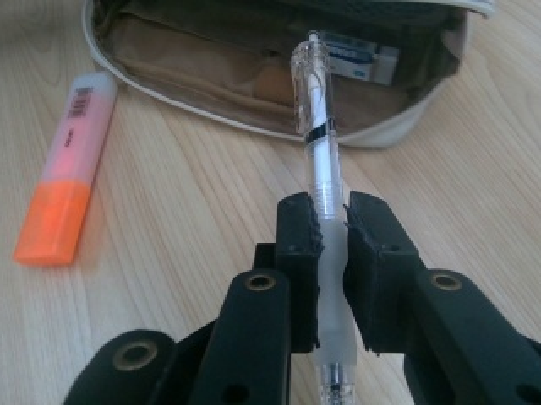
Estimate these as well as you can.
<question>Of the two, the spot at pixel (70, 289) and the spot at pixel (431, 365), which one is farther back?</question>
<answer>spot at pixel (70, 289)</answer>
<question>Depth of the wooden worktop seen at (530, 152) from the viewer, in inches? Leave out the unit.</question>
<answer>6.6</answer>
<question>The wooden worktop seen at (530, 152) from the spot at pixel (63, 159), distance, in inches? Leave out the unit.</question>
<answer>9.1</answer>
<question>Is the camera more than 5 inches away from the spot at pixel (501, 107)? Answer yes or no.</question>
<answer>Yes</answer>
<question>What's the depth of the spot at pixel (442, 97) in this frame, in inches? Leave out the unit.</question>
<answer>7.6</answer>
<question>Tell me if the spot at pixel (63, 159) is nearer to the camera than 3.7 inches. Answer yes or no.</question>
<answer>No</answer>
